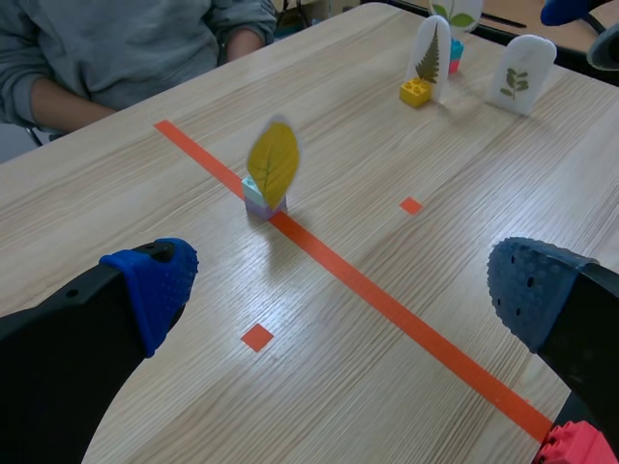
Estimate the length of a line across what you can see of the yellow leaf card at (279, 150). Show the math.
Physical size ≈ 6.4 cm
Opposite edges: (259, 189), (292, 127)
Apparent size = √((292 − 259)² + (189 − 127)²) = 70 px
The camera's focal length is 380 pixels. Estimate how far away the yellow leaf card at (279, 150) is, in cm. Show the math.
Distance from the camera = focal length × physical size ÷ apparent size = 380 × 6.4 ÷ 70 = 34.7 cm
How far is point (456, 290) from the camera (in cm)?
35.3
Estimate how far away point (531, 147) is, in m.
0.48
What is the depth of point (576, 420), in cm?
28.4
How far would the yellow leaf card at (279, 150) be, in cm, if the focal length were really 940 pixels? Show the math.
Distance from the camera = focal length × physical size ÷ apparent size = 940 × 6.4 ÷ 70 = 85.9 cm
